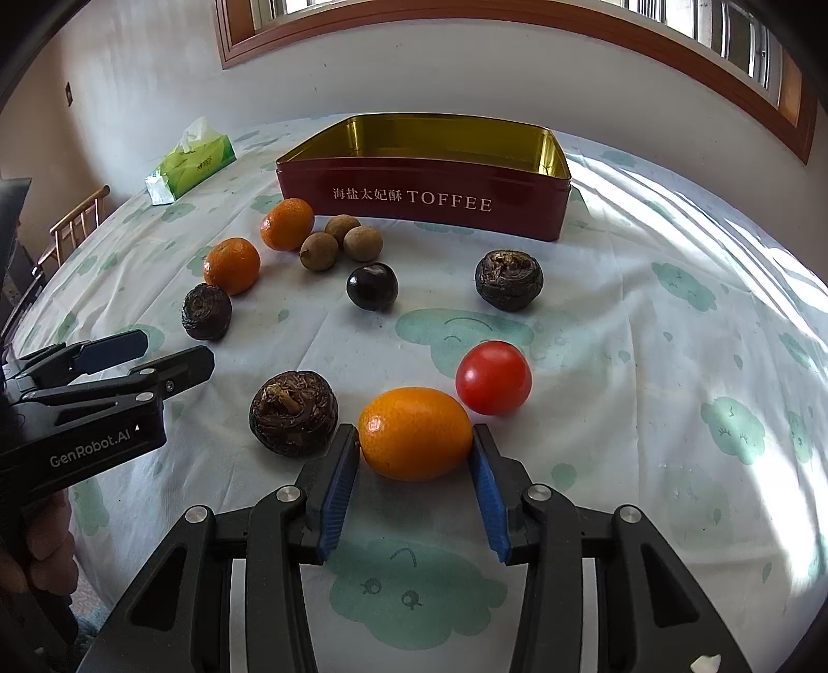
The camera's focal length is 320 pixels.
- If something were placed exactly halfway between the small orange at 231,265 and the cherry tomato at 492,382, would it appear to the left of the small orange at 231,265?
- No.
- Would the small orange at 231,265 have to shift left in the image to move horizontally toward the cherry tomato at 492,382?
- No.
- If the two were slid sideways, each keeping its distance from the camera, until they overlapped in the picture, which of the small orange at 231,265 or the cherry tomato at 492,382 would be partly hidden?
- The small orange.
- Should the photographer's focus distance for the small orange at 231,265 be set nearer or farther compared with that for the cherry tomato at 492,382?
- Farther.
